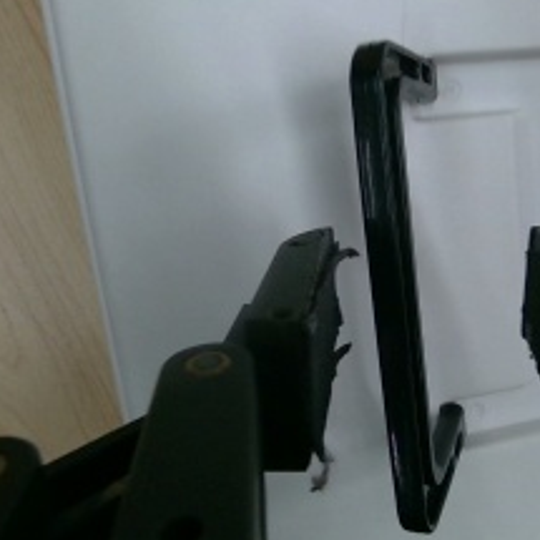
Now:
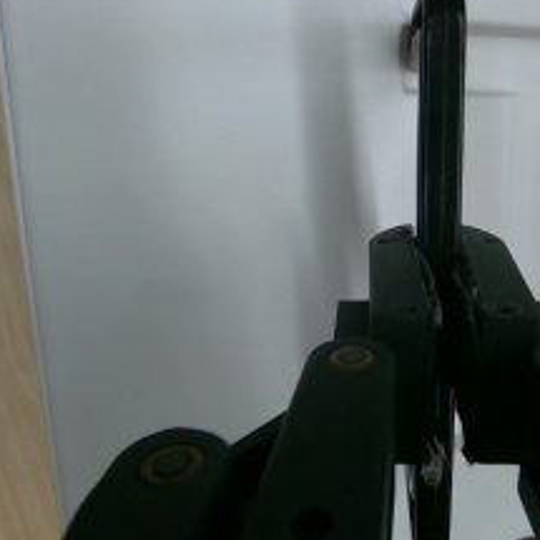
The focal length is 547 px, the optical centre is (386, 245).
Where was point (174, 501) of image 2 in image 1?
on the gripper
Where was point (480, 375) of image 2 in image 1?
on the gripper
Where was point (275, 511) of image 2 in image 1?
on the gripper
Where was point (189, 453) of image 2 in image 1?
on the gripper
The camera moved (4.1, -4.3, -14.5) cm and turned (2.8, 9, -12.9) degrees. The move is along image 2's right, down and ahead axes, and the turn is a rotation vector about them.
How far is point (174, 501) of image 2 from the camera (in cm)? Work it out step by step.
Match in image 1: it moves with the camera, so can't triangulate
Depth: about 5.3 cm
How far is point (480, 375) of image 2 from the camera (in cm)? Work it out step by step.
Match in image 1: it moves with the camera, so can't triangulate
Depth: about 8.1 cm
